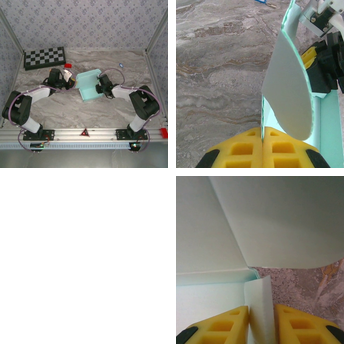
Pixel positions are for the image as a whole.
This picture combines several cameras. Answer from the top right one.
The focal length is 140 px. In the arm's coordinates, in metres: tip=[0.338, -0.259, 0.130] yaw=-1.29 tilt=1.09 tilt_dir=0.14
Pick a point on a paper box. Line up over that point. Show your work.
Paper box: pixel (328, 133)
Going straight down, the gripper lands at: (240, 159)
Offset right in the image ≈ 0.135 m
Offset up in the image ≈ 0.040 m
Image right, in the arm's axes = (cos(yaw), sin(yaw)) = (cos(-1.29), sin(-1.29)) = (0.277, -0.961)
Image up, in the arm's axes = (-sin(yaw), cos(yaw)) = (0.961, 0.277)
Move = offset right × image right + offset up × image up = 0.135 × (0.277, -0.961) + 0.040 × (0.961, 0.277) = (0.076, -0.119) m
Target = tip + move = (0.338, -0.259) + (0.076, -0.119) = (0.414, -0.378) m
Distance to move = √(0.076² + (-0.119)²) = 0.141 m
Lined up already (within 0.02 m)? 0.141 ≥ 0.02, so no
